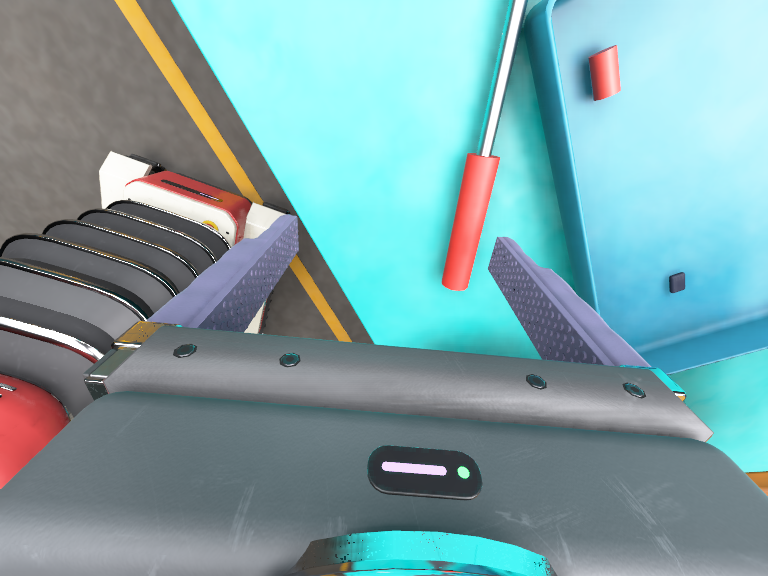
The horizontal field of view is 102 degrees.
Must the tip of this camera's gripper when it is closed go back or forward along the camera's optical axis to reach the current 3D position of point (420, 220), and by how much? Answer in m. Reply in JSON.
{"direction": "forward", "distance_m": 0.039}

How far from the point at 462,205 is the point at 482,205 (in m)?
0.01

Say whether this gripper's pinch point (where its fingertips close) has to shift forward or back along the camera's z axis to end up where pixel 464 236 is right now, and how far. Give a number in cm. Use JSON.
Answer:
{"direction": "forward", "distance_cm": 2.2}

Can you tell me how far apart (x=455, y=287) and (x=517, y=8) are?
0.17m

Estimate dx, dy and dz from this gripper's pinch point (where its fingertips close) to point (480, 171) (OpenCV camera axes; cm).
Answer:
(5.6, -4.7, 0.0)

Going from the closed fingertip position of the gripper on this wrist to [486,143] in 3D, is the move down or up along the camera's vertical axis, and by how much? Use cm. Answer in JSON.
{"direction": "up", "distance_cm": 6.4}

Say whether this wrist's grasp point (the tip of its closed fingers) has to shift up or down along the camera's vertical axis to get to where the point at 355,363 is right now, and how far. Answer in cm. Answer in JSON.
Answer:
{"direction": "down", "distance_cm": 4.7}

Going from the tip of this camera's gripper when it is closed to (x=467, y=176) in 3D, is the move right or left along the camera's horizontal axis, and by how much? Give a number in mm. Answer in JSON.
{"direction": "right", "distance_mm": 49}

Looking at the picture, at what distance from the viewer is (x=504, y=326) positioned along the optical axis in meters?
0.29

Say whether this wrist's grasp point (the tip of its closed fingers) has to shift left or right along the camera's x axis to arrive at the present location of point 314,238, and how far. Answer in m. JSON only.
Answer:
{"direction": "left", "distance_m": 0.065}

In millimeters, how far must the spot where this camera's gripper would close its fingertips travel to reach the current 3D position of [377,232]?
49

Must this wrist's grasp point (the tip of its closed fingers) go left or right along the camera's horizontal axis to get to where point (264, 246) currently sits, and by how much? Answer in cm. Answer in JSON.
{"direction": "left", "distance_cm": 6.6}

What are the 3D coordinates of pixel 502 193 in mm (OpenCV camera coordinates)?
(89, -71, 233)

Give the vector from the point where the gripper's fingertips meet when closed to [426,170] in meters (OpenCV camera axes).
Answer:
(0.023, -0.056, 0.021)

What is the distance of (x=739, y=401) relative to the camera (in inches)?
13.21

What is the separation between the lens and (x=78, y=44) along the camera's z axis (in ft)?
2.77

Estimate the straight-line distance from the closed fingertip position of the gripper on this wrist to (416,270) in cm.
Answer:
6.6

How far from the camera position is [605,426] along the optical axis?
6.6 centimetres

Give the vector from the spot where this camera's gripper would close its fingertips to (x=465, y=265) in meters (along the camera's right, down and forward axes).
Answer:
(0.055, 0.012, 0.034)

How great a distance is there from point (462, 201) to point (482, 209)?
0.59 inches
